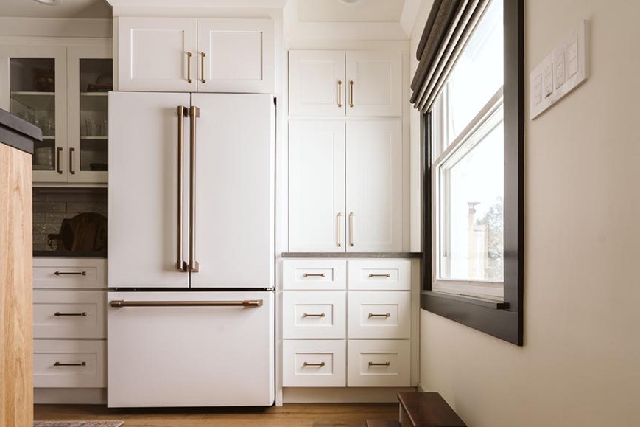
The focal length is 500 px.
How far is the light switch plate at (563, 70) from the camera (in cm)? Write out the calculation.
Endpoints: (587, 20), (531, 120)
True size: about 24.0 cm
Size in the image = sqrt((587 - 531)^2 + (120 - 20)^2) = 115 px
Distance from the camera = focal length * true size / size in the image = 500 * 24.0 / 115 = 104.3 cm
